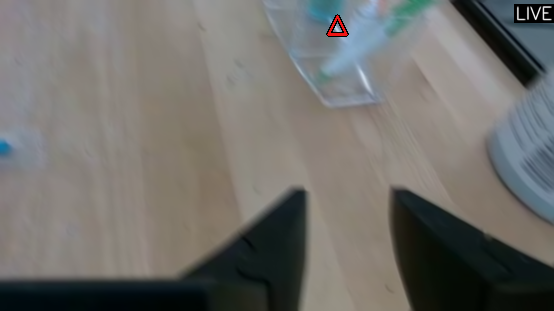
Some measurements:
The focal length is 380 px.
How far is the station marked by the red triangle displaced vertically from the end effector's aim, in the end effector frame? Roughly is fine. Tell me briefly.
3 centimeters up relative to the gripper axis.
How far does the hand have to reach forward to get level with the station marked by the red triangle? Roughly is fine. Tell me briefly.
Roughly 27 centimeters.
